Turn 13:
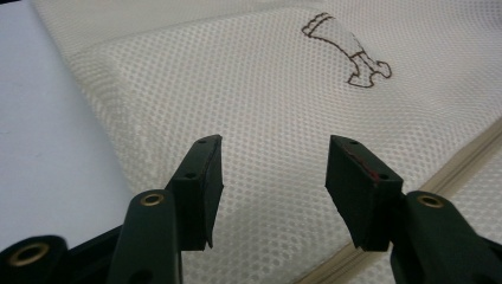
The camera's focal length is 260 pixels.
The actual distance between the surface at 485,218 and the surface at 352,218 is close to 9.1 cm.
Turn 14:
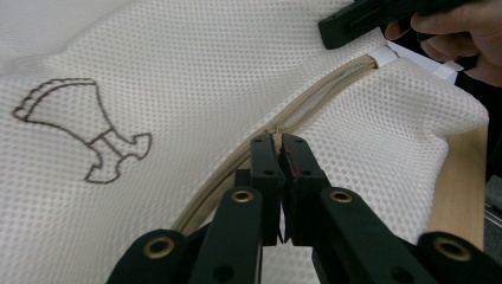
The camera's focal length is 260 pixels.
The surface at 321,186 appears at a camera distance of 7.5 cm.
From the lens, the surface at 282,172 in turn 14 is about 9.1 cm away.
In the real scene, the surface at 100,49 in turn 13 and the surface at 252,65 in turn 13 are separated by 10.6 cm, point to point.
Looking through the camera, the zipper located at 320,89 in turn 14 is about 17.2 cm away.
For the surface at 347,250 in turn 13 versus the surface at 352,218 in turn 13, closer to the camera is the surface at 352,218 in turn 13.
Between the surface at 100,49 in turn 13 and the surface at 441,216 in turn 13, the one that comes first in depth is the surface at 441,216 in turn 13.
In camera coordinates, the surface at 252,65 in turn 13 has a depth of 19.7 cm.
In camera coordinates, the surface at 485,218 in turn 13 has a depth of 12.4 cm.
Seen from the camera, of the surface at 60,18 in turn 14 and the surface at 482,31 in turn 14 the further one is the surface at 60,18 in turn 14.
